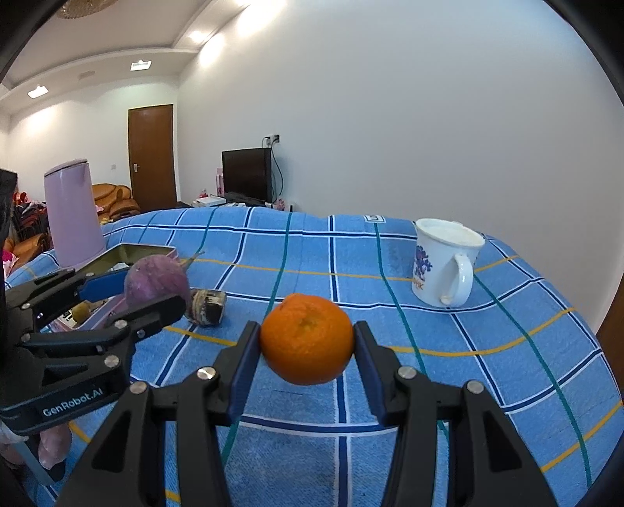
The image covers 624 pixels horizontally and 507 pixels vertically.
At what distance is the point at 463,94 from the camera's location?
2.408ft

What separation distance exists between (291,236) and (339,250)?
0.083 meters

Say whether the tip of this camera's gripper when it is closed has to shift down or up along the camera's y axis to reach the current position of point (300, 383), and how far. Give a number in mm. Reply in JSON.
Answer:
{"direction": "down", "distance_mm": 18}

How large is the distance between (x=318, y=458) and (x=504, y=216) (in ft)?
4.014

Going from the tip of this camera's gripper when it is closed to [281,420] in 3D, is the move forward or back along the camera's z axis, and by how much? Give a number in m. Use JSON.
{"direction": "forward", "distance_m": 0.021}

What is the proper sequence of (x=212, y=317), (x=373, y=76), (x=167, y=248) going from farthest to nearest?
1. (x=373, y=76)
2. (x=167, y=248)
3. (x=212, y=317)

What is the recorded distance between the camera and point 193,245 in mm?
404

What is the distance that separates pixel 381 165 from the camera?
48.47 inches

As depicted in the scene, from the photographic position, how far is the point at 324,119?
4.517ft

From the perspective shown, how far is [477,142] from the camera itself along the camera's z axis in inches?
31.49

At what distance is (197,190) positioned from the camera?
3235mm

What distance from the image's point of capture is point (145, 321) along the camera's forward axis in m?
0.106

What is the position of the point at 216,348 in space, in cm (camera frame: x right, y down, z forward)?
(-8.6, 7.9, 21.3)

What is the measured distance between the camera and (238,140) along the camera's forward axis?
2.126 m

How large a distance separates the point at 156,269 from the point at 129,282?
0.88 inches

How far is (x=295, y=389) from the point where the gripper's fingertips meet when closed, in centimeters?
7.9

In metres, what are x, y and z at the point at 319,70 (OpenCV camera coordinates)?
(0.100, -1.364, 1.238)

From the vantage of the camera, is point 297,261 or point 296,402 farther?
point 297,261

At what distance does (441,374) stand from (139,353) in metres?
0.295

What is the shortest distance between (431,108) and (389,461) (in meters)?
1.353

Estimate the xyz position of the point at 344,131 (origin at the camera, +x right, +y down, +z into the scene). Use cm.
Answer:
(24.6, -84.6, 131.1)

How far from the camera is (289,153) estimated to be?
1.699 m

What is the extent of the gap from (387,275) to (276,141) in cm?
178.5

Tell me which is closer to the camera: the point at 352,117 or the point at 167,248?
the point at 167,248

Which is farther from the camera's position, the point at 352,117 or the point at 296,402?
the point at 352,117

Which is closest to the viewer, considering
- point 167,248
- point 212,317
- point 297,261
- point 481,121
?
point 212,317

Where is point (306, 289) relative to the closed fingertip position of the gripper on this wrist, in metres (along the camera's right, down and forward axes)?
(0.000, -0.007, 0.183)
